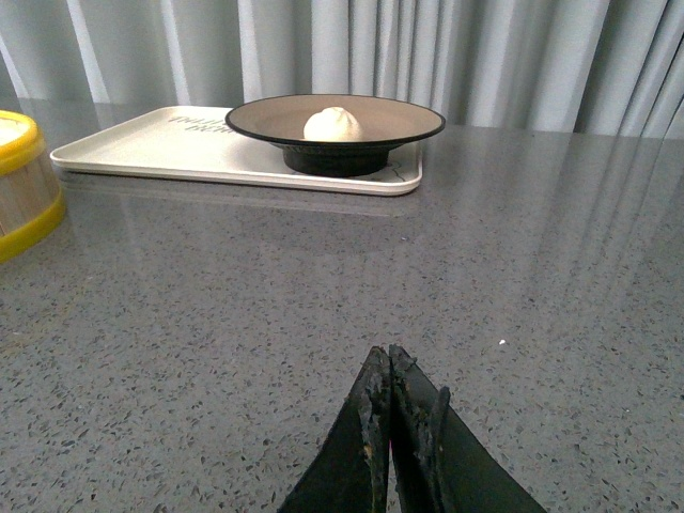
Ranking the surface at (289, 339) and the surface at (296, 290) by depth, the farther comes out as the surface at (296, 290).
Looking through the camera, the surface at (541, 45) is about 60 centimetres away.
Of the surface at (483, 439) and the surface at (553, 22), nearest the camera position is the surface at (483, 439).
The surface at (0, 403) is at a depth of 18 centimetres.
